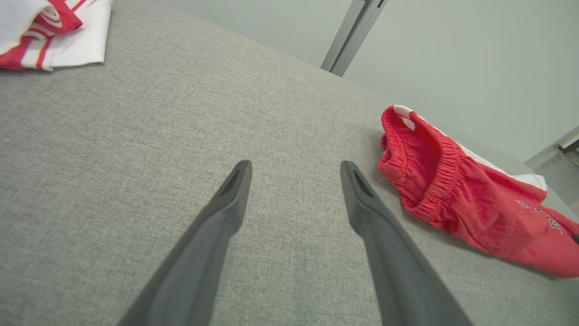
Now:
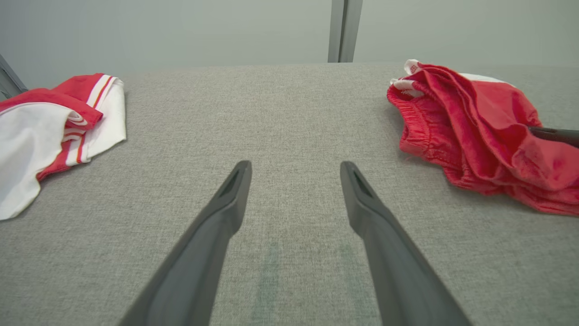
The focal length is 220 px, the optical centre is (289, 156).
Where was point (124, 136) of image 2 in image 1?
[101, 59]
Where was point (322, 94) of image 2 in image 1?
[319, 99]
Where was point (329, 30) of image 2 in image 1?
[333, 41]
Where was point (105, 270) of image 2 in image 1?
[46, 204]
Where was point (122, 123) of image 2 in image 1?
[102, 43]
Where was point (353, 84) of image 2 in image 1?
[347, 100]
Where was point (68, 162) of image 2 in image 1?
[23, 62]
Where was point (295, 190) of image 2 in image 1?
[280, 180]
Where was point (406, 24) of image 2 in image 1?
[397, 66]
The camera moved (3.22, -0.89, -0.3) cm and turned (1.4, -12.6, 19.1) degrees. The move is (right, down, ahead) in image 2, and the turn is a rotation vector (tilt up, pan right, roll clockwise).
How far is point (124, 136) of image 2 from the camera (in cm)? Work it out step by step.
In image 1: (101, 59)
Lens distortion: too large to triangulate
Estimated depth: about 22.0 cm
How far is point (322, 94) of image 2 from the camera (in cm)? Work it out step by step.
In image 1: (319, 99)
Lens distortion: small
Corrected for the turn = (319, 99) rotated by (-1.4, 12.6, -19.1) degrees = (348, 87)
Parallax in x = 348 - 322 = 26 px
Pixels from centre = 348 - 289 = 59 px
Depth = (focal length * move right - pixels from centre * move ahead) / parallax = (220 * 3.22 - 59 * (-0.3)) / 26 = (708.4 - (-17.7)) / 26 = 726.1 / 26 = 27.9 cm
